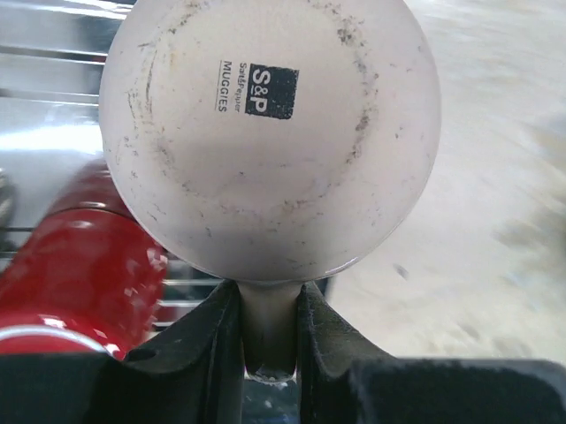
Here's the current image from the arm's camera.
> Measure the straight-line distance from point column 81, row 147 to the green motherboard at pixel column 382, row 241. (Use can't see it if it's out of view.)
can't see it
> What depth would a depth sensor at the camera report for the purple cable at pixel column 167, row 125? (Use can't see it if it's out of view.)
can't see it
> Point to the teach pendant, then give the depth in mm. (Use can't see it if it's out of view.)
can't see it
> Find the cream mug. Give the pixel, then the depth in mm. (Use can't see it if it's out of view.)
column 270, row 132, 80 millimeters
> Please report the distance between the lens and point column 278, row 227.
The camera is separated from point column 278, row 227 by 86 millimeters.
